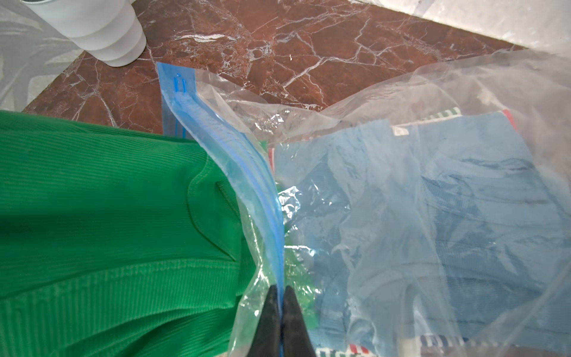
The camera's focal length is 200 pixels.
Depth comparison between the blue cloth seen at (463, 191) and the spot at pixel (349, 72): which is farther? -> The farther one is the spot at pixel (349, 72).
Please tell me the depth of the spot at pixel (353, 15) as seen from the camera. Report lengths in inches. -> The depth is 13.6 in.
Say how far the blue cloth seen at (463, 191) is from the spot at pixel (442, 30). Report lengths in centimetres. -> I'd say 26.5 cm.
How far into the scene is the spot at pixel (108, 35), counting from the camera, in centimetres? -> The camera is 32.3 cm from the spot at pixel (108, 35).
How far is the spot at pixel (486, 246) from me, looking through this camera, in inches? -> Roughly 7.2 in from the viewpoint.
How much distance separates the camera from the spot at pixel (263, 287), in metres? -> It's 0.167 m away.
